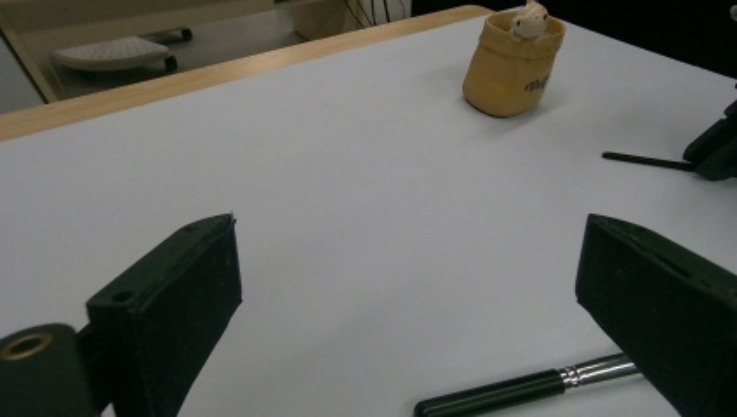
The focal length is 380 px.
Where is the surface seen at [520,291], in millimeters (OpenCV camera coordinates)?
(93, 51, 230)

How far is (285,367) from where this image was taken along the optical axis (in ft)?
0.629

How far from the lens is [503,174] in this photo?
1.019ft

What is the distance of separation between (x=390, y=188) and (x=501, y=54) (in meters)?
0.166

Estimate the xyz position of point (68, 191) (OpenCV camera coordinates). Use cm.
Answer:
(-22.3, -1.2, 27.7)

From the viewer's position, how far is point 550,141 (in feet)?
1.140

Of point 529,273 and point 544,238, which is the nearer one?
point 529,273

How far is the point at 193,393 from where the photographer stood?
0.181 meters

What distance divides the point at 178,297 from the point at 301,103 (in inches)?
13.25

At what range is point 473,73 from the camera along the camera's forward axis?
0.368 metres

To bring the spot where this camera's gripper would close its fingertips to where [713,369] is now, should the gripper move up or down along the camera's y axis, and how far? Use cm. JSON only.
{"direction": "down", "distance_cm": 1.9}

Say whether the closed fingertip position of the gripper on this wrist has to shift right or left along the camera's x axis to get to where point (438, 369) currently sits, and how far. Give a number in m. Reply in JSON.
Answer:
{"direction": "right", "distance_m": 0.026}

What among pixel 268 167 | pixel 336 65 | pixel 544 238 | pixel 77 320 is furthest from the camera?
pixel 336 65

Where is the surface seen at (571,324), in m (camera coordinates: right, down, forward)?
(0.116, 0.067, 0.215)

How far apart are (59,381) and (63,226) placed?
10.30 inches

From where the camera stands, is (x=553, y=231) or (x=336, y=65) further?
(x=336, y=65)

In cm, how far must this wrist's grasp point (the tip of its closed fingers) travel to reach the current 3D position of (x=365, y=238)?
14.3

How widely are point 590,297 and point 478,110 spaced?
0.320 metres

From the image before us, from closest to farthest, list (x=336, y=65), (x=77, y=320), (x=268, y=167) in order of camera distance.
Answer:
(x=77, y=320)
(x=268, y=167)
(x=336, y=65)

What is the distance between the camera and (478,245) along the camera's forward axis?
0.837 feet

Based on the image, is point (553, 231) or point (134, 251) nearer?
point (134, 251)

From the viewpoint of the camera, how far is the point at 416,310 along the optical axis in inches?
8.60

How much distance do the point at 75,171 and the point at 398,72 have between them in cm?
32.8

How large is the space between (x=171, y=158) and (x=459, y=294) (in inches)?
9.85

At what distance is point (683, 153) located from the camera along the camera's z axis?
32.5 centimetres

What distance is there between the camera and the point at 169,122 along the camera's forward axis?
346 millimetres

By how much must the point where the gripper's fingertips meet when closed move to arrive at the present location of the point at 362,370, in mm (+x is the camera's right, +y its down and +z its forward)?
(-13, 76, 79)
